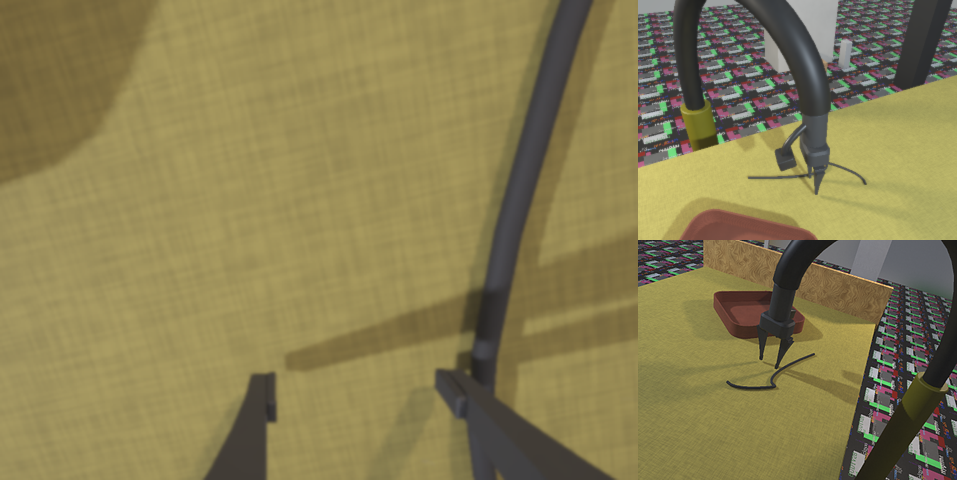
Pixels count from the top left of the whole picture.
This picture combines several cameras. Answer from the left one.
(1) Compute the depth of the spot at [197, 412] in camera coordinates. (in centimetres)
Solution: 12.4 centimetres
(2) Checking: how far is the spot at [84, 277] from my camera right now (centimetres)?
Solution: 11.2 centimetres
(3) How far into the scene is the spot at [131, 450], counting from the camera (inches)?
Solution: 4.9 inches
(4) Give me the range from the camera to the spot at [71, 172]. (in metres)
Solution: 0.106 metres
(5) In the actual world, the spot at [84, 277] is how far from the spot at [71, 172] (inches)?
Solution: 1.1 inches
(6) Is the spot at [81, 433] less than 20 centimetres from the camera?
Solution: yes
